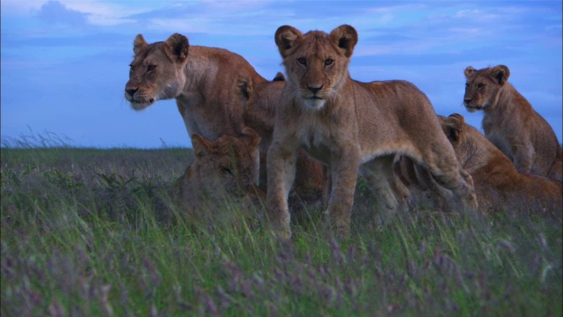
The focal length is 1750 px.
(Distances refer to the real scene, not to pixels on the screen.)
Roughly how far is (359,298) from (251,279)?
1099 millimetres

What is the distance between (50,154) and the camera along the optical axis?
79.2ft

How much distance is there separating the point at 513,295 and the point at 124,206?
20.6 ft

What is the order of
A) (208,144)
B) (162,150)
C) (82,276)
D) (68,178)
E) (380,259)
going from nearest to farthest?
1. (82,276)
2. (380,259)
3. (208,144)
4. (68,178)
5. (162,150)

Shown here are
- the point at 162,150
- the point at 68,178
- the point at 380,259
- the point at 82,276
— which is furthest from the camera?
the point at 162,150

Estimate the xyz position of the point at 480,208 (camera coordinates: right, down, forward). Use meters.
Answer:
(1.73, 0.43, 15.15)

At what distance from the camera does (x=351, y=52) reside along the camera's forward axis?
40.4ft

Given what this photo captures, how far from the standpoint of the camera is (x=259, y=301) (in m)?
6.91

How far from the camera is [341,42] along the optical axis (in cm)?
1230

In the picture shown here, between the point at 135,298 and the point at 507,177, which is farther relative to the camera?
the point at 507,177

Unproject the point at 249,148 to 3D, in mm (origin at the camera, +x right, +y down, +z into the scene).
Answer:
(-232, -73, 12633)

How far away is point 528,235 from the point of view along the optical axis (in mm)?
9281

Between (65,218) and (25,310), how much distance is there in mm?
3016

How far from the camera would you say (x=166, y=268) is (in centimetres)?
816

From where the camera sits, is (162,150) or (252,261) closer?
(252,261)

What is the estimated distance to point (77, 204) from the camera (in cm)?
1200

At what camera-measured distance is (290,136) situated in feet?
39.7

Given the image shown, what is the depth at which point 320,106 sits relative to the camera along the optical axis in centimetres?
1180

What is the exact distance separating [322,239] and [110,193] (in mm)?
3979

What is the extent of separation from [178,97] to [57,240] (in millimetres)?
7046

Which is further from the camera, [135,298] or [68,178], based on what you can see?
[68,178]

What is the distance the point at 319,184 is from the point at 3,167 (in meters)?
7.10

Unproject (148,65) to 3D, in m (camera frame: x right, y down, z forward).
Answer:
(-1.20, -0.84, 15.78)
